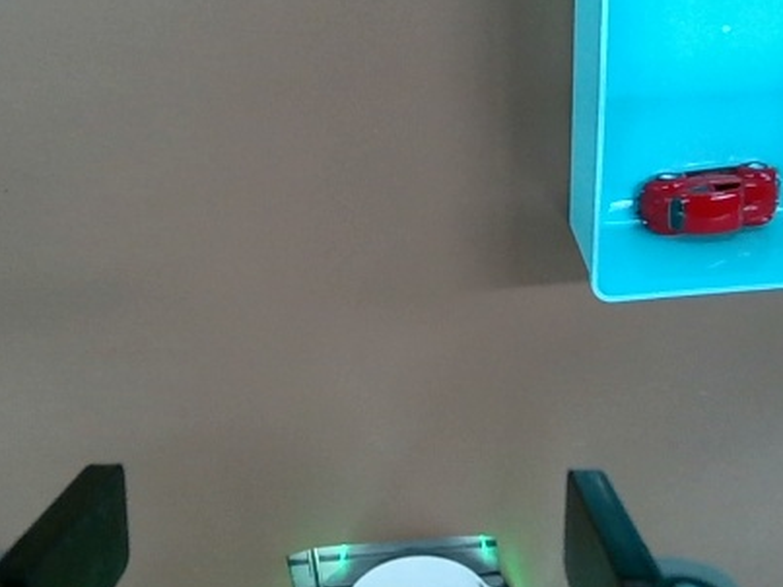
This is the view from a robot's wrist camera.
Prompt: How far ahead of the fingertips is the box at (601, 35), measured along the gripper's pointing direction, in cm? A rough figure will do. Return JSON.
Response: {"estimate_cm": 30}

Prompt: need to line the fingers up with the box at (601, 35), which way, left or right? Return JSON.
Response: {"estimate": "right"}

